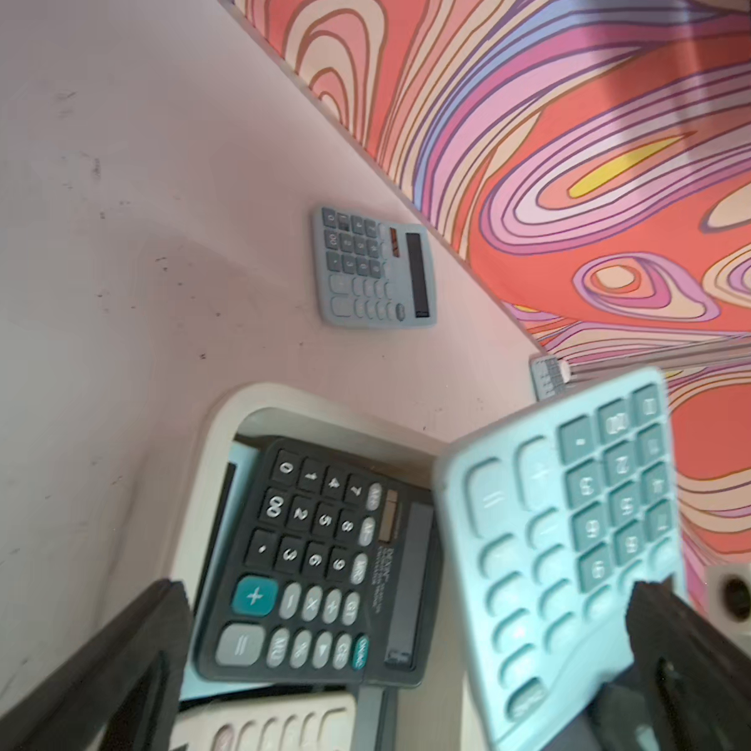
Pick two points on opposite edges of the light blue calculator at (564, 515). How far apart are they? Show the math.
Actual span ≈ 11.9 cm
Edge pixels: (542, 402), (598, 690)
Apparent span = √((598 − 542)² + (690 − 402)²) = 293 px
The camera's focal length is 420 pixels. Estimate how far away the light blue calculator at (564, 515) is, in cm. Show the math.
Distance = focal length × actual span / apparent span = 420 × 11.9 / 293 = 17.1 cm
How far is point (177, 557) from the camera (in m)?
0.16
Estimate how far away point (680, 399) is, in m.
0.82
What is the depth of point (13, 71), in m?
0.26
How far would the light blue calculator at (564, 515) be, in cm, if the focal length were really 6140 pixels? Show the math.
Distance = focal length × actual span / apparent span = 6140 × 11.9 / 293 = 249.4 cm
